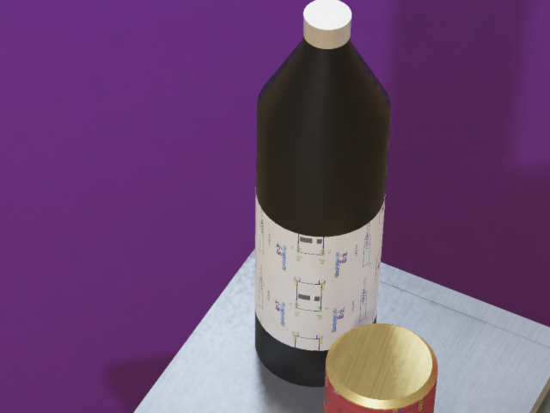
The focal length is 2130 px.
Relative to the camera, the bottle near 318,197 sits at a depth of 1.4 meters.
Point 197,379 and the bottle near 318,197 are 0.2 meters apart.
The distance from point 169,346 to point 267,335 is 0.7 meters.
The straight-line distance between point 177,348 and point 320,42 is 1.0 meters.
The camera is separated from point 177,348 by 2.3 meters.
Seen from the camera, point 267,335 lies at a depth of 1.5 meters.
From the viewpoint of this photo, point 157,362 is 2.3 meters away.
